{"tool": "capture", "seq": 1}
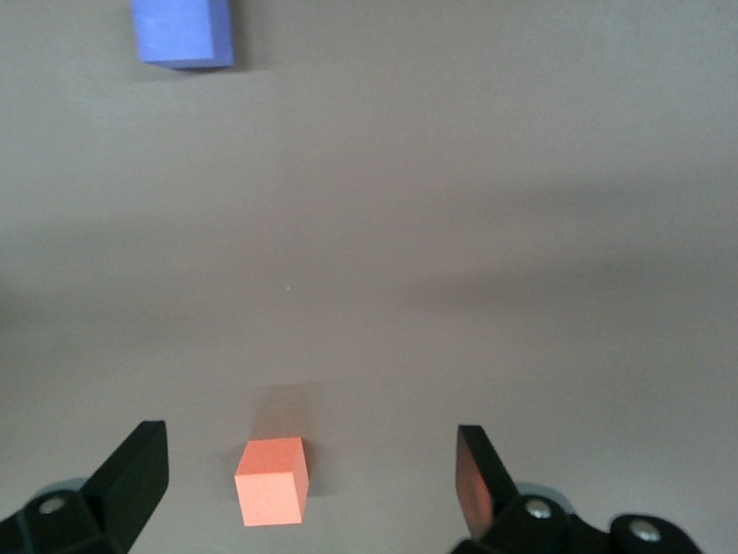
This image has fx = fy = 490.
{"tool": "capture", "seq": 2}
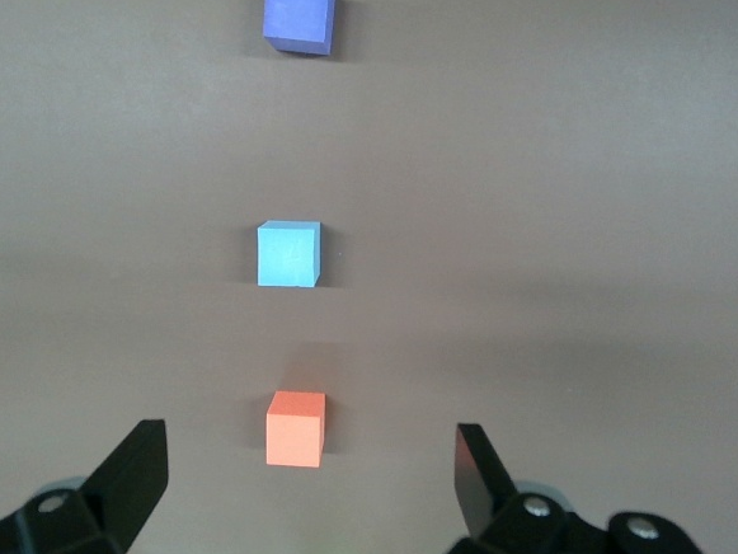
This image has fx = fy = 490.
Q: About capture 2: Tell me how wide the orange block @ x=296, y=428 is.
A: 66 mm
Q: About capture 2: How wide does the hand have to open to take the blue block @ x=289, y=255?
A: 65 mm
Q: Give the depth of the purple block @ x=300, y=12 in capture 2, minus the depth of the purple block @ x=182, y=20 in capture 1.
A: 85 mm
